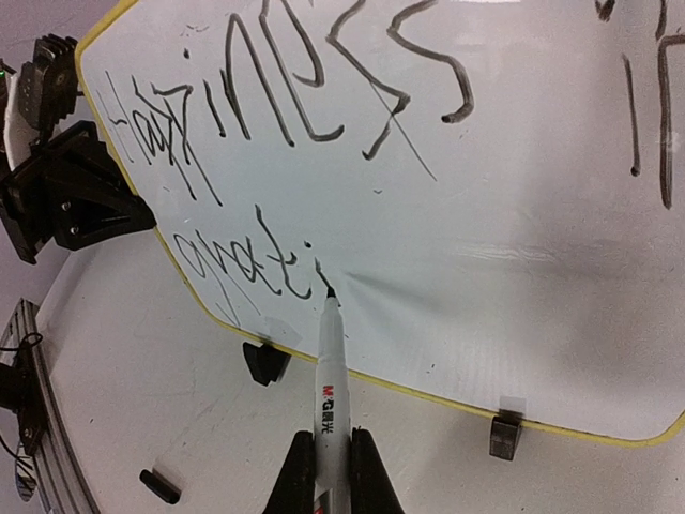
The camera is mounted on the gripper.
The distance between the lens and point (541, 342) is 114 mm.
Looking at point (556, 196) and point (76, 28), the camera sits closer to point (556, 196).
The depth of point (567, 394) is 123 mm.
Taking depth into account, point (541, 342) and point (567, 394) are 35 mm apart.
